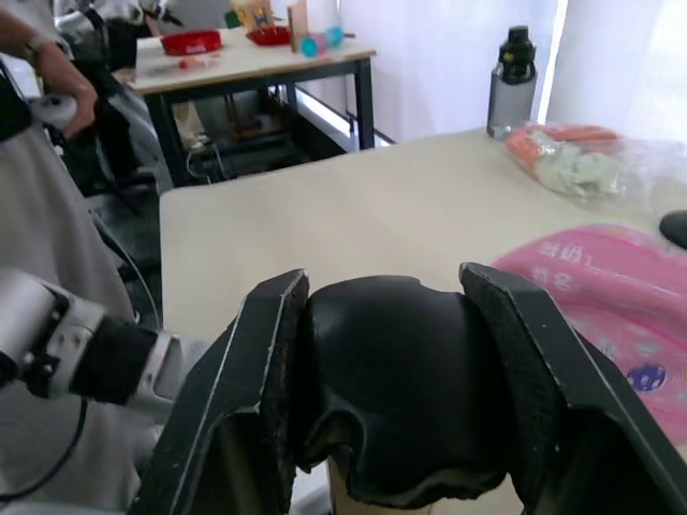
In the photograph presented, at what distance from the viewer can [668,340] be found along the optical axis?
0.26m

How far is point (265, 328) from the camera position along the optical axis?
6.8 cm

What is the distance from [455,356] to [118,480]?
88.3cm

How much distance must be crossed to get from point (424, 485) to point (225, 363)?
35mm

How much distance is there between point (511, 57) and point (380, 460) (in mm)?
891

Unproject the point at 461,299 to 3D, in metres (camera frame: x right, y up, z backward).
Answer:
(0.024, -0.010, -0.085)

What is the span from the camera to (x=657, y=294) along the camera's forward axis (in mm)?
261

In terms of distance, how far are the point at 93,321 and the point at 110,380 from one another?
1.79 inches

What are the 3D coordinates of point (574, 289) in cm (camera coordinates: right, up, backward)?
(16.1, -2.7, -28.9)

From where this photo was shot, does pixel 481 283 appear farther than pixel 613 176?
No

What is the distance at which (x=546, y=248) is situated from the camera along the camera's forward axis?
309mm

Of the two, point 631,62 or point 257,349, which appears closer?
point 257,349

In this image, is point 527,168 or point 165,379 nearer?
point 165,379

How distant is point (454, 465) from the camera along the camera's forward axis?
0.205ft

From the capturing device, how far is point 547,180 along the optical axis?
2.186ft

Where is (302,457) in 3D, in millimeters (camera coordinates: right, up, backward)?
(-7, -34, -69)

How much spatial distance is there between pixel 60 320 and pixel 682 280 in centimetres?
42.6

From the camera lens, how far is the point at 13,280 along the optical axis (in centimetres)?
29.2

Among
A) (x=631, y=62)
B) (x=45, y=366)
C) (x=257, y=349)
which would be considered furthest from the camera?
(x=631, y=62)

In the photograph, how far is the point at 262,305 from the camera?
0.07 meters

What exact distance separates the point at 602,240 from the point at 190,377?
1.010ft

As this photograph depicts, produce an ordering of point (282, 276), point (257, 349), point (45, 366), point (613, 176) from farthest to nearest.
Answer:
point (613, 176) > point (45, 366) > point (282, 276) > point (257, 349)

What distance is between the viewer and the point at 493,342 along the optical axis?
0.249 ft
